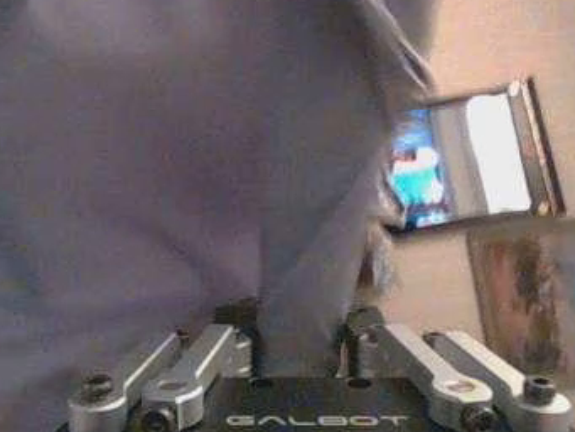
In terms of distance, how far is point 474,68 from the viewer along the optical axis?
3714 mm

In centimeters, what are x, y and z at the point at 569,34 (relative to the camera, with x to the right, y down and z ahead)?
(157.2, -101.5, 366.7)

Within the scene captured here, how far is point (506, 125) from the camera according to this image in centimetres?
359.4

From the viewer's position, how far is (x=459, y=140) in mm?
3625

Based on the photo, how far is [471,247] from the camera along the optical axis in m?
3.579

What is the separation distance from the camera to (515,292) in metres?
3.518

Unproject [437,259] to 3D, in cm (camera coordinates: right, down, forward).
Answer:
(80.4, 22.7, 360.7)

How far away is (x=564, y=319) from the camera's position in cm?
346.7

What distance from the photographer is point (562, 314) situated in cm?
347.2

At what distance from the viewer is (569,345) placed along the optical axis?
11.324 ft

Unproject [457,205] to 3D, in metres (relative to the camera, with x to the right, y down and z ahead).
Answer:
(0.912, -0.063, 3.587)

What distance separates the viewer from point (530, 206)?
353.0 centimetres
